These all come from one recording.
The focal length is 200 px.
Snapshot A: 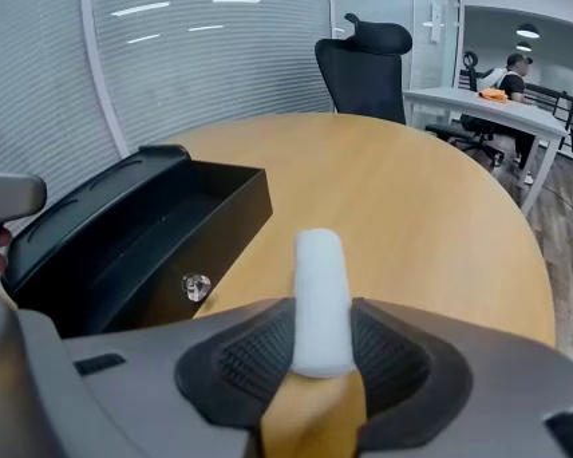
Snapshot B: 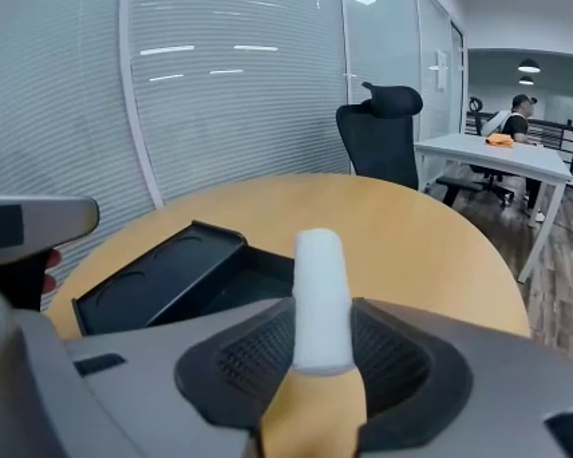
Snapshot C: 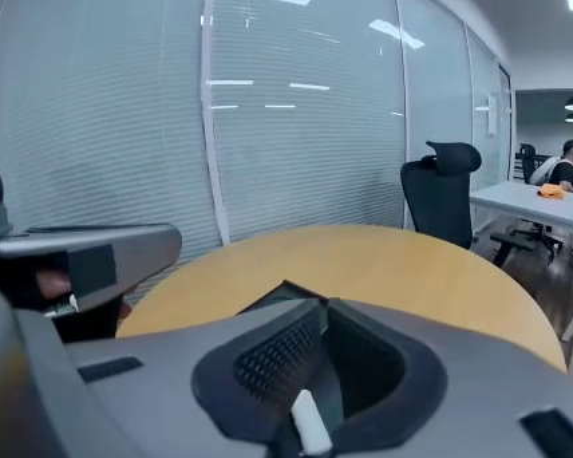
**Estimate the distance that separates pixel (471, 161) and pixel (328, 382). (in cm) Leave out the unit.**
98.0

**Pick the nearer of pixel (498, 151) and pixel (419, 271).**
pixel (419, 271)

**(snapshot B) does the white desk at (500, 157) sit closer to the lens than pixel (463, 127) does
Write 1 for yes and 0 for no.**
1

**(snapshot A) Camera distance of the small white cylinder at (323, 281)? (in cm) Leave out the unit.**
11.8

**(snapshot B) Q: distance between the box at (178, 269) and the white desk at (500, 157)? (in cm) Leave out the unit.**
138.4

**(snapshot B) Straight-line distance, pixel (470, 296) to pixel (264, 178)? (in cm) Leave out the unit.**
74.9

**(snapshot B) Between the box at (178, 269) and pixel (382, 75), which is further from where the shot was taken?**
pixel (382, 75)

